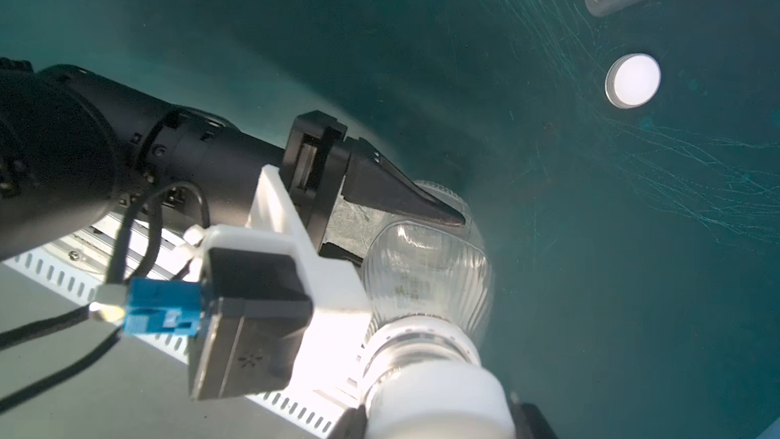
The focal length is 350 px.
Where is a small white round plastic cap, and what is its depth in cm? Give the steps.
Pixel: (442, 432)
Edge pixels: (366, 436), (514, 436)
Span in pixels = 514 − 366 = 148 px
True span ≈ 3.5 cm
Distance = focal length × true span ÷ span in pixels = 350 × 3.5 ÷ 148 = 8.3 cm
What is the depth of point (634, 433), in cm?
40.4
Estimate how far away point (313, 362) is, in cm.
10.8
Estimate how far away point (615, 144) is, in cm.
31.6
